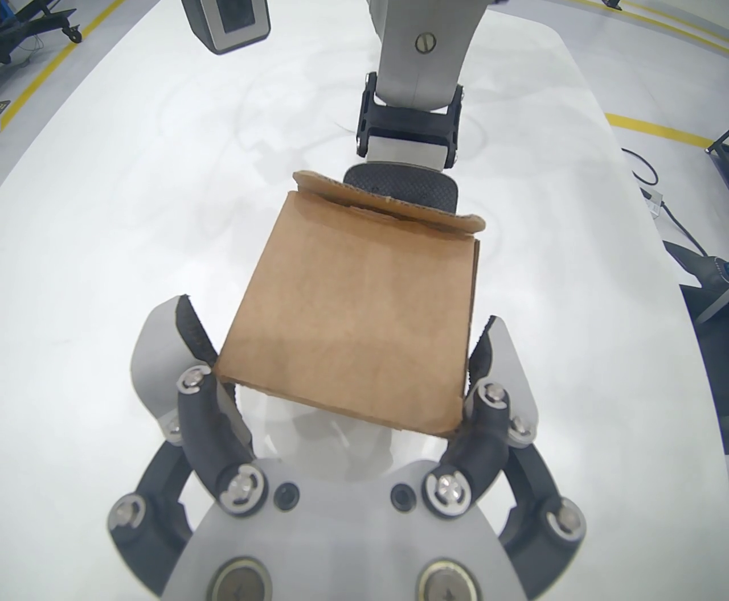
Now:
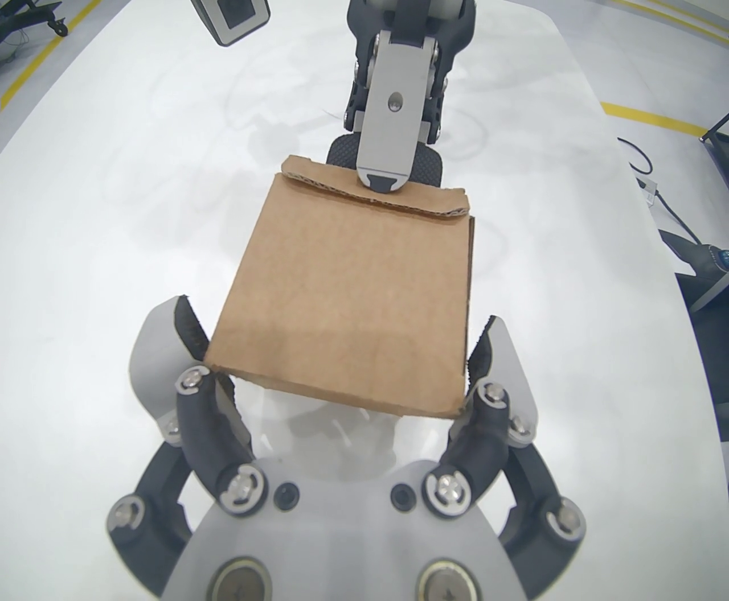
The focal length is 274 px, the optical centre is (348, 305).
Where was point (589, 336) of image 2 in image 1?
[592, 345]
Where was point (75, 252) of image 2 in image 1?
[90, 255]
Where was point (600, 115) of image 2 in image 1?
[604, 127]
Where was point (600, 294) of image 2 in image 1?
[604, 303]
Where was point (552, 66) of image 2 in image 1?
[556, 79]
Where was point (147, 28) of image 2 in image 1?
[162, 40]
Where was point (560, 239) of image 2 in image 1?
[564, 249]
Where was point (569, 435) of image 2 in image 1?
[573, 443]
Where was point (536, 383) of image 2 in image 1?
[540, 391]
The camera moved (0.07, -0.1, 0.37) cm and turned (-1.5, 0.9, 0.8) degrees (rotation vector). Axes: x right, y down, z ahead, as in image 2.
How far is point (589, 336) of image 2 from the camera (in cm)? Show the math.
In image 1: (592, 345)
Lens distortion: too large to triangulate
Estimated depth ~ 17.8 cm
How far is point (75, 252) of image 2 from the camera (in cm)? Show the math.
In image 1: (90, 255)
Lens distortion: too large to triangulate
Estimated depth ~ 17.6 cm
